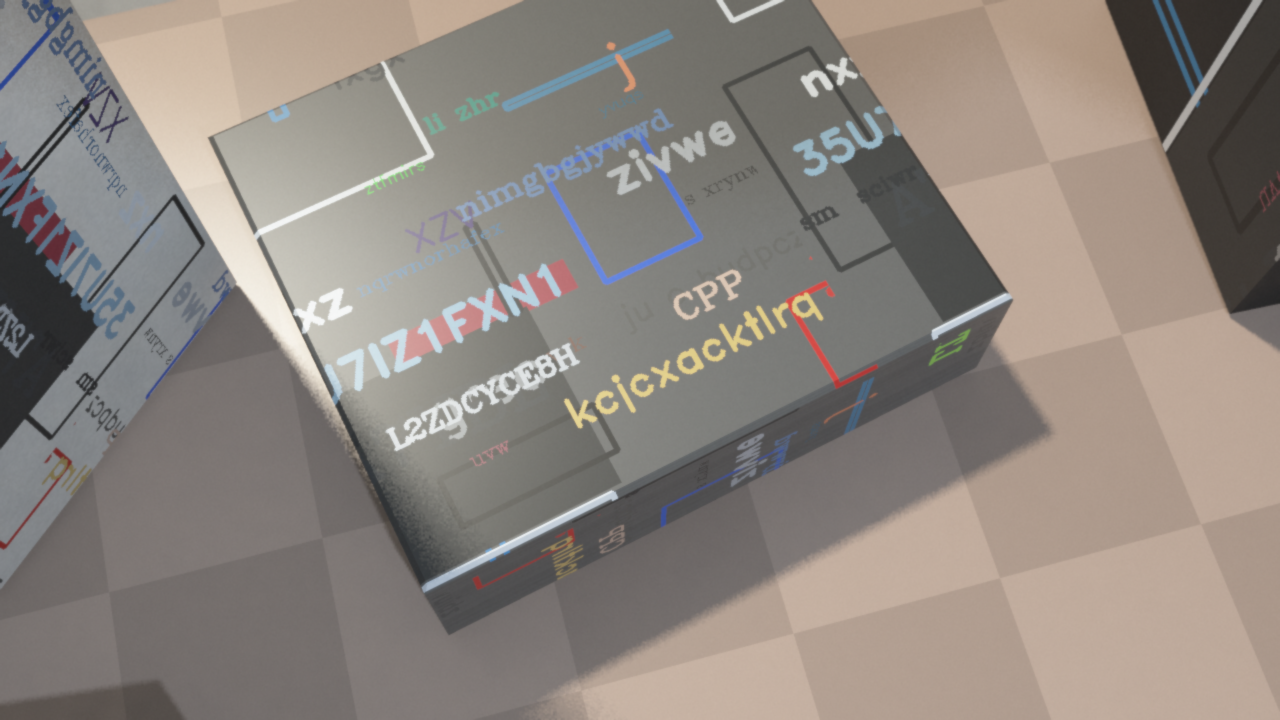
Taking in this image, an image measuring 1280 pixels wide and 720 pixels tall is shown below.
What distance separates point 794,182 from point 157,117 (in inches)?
4.06

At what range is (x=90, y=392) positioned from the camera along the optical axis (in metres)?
0.203

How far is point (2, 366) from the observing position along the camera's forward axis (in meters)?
0.182

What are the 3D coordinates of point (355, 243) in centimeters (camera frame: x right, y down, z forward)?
(-3.8, -1.5, 20.0)

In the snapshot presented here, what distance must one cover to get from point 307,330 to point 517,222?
3.1 centimetres

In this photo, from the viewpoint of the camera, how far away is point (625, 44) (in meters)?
0.212

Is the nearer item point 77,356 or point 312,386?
point 77,356

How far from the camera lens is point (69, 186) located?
0.176 metres

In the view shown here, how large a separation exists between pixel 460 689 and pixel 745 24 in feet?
0.328

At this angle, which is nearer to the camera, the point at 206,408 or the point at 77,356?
the point at 77,356

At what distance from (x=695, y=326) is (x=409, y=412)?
0.038 m

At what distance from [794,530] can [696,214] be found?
0.047 metres

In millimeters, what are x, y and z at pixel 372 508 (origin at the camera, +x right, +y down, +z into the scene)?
(-38, 21, 213)

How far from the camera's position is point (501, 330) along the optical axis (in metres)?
0.195

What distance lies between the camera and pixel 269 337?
0.731 feet

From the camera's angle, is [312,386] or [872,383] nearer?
[872,383]

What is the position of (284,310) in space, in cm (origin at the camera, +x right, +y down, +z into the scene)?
(-5.3, -0.7, 22.5)

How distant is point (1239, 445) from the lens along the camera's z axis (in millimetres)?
216

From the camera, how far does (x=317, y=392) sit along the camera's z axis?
22.0 centimetres

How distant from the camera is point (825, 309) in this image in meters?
0.196
